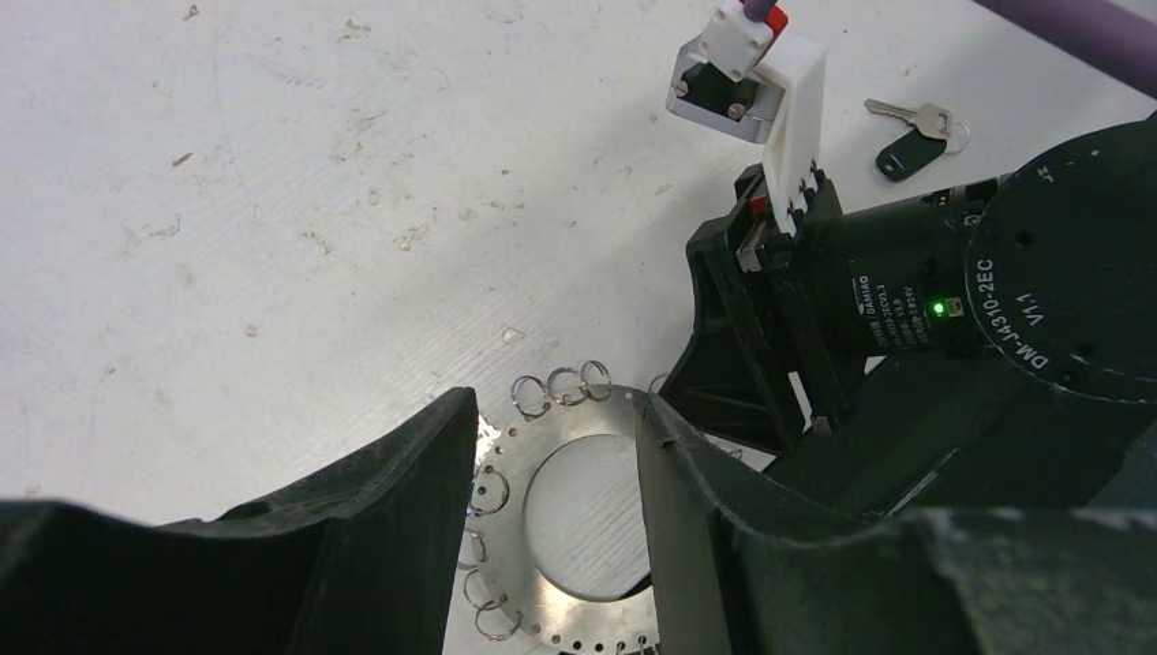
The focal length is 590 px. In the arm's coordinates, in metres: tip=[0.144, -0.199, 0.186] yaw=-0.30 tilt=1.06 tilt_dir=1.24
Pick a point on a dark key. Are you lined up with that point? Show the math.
Dark key: pixel (912, 142)
Where the gripper would land if lowered straight down: (549, 421)
Offset right in the image ≈ 0.214 m
Offset up in the image ≈ 0.168 m
Image right, in the arm's axes = (cos(yaw), sin(yaw)) = (cos(-0.30), sin(-0.30)) = (0.955, -0.296)
Image up, in the arm's axes = (-sin(yaw), cos(yaw)) = (0.296, 0.955)
Move = offset right · image right + offset up · image up = 0.214 · (0.955, -0.296) + 0.168 · (0.296, 0.955) = (0.254, 0.097) m
Target = tip + move = (0.144, -0.199) + (0.254, 0.097) = (0.398, -0.102) m
Distance to move = √(0.254² + 0.097²) = 0.272 m
Lined up (within 0.02 m)? 0.272 ≥ 0.02, so no
